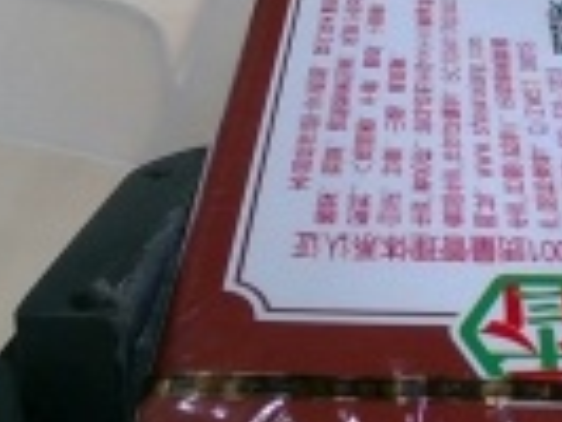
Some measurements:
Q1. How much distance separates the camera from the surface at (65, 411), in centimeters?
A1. roughly 7.2 centimeters

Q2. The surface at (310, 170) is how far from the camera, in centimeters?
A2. roughly 7.9 centimeters

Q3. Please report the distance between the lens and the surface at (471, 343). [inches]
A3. roughly 2.6 inches

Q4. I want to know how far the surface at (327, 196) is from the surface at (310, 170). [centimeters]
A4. roughly 0.3 centimeters

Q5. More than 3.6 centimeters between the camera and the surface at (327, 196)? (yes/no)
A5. yes

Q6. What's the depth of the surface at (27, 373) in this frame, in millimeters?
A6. roughly 71 millimeters

